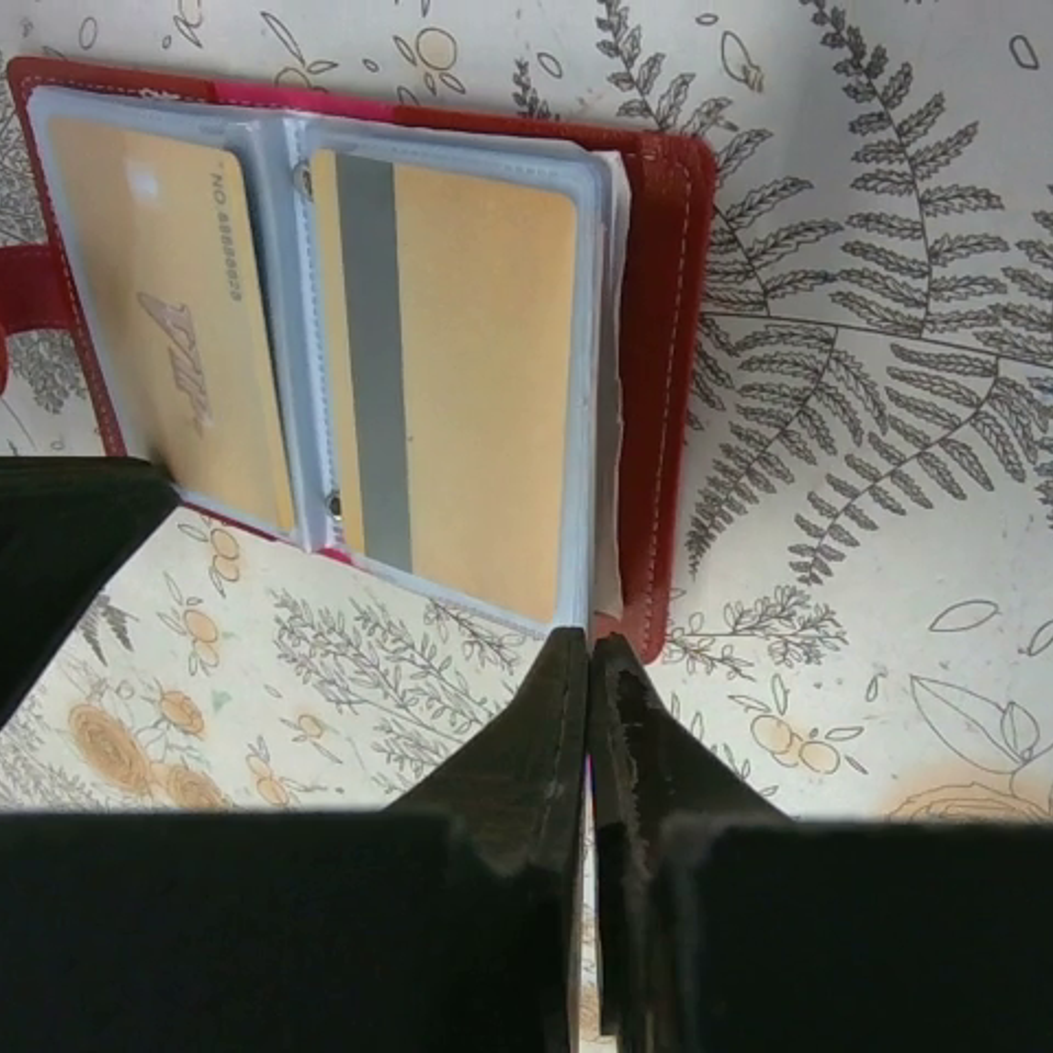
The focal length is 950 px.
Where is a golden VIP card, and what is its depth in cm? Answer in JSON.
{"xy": [145, 187], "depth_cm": 18.9}
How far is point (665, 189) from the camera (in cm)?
15.2
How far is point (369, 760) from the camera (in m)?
0.266
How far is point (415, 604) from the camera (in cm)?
22.8
